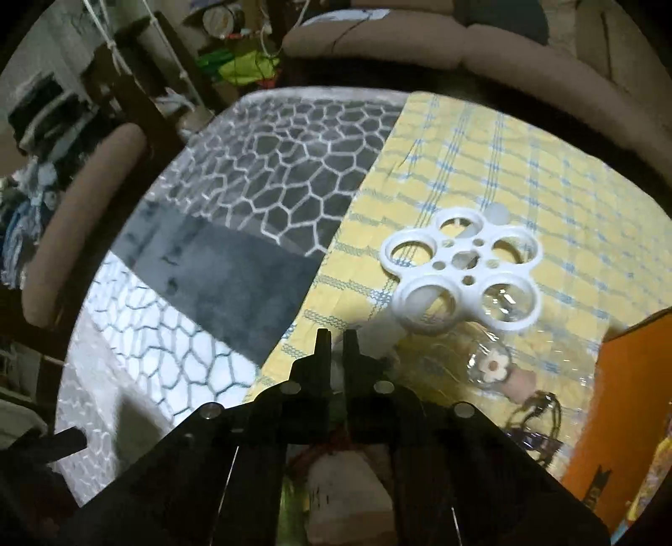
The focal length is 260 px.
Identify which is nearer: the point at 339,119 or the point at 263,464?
the point at 263,464

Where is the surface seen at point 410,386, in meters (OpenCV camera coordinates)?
(0.048, 0.073, 0.149)

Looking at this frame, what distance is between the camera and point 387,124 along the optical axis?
0.26m

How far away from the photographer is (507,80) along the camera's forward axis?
1.470 ft

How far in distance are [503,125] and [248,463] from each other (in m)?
0.37

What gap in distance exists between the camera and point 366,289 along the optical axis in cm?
18.5

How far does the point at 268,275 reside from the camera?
0.687ft

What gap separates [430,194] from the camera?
210mm

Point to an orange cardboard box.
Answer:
(630, 399)

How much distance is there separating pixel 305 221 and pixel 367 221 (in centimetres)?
5.5

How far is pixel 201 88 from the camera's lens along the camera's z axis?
895 millimetres

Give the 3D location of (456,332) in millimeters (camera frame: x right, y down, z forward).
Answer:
(78, 40, 151)

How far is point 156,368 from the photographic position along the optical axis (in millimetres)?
191

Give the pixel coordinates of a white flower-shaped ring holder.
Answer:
(462, 269)

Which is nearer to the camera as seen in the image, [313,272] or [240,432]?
[240,432]

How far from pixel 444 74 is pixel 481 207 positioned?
652 mm

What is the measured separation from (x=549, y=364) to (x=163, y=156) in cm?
101.1

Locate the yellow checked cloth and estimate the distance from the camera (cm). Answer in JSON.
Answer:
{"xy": [525, 160], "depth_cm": 20.8}

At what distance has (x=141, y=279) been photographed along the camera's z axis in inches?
9.49

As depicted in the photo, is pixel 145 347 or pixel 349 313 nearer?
pixel 349 313

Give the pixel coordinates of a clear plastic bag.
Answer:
(492, 366)
